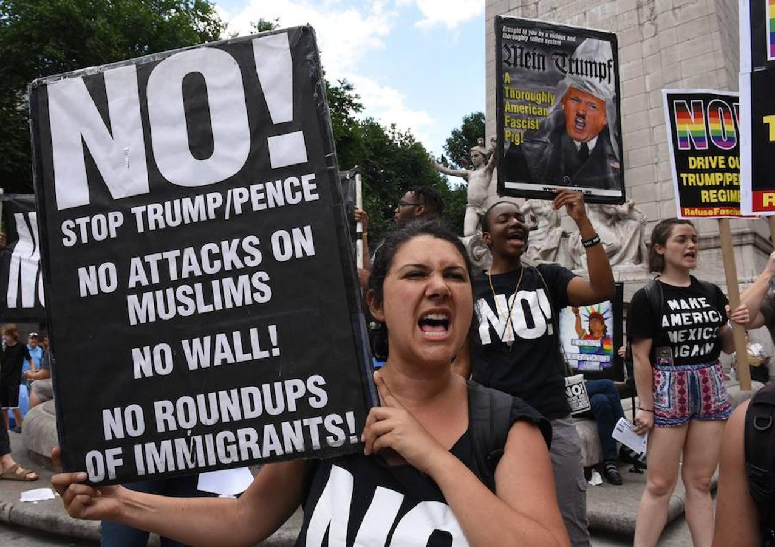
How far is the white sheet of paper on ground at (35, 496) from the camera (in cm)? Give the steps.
Edges: (19, 499), (54, 492)
Actual size ≈ 27.8 cm
Apparent size = √((54 - 19)² + (499 - 492)²) = 36 px
Focal length ≈ 630 px
Distance = focal length · actual size / apparent size = 630 · 27.8 / 36 = 486.5 cm
